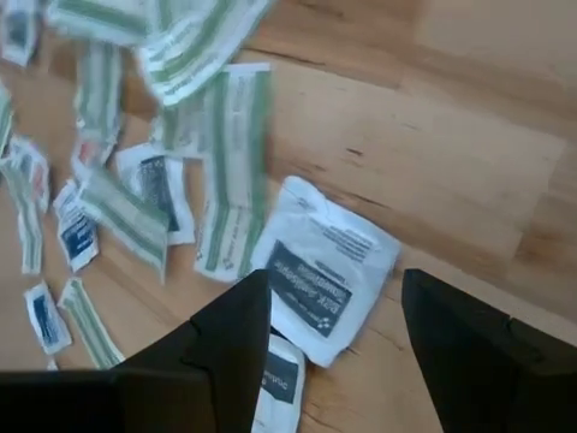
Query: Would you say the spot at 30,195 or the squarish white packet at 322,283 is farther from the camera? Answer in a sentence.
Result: In terms of distance to the camera, between the spot at 30,195 and the squarish white packet at 322,283 the larger belongs to the spot at 30,195.
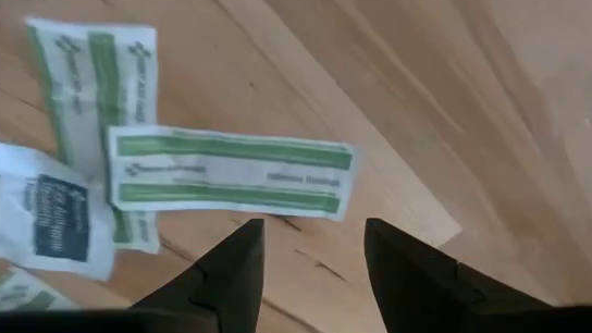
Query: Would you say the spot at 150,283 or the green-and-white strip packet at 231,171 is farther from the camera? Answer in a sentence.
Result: In terms of distance to the camera, between the spot at 150,283 and the green-and-white strip packet at 231,171 the larger belongs to the spot at 150,283.
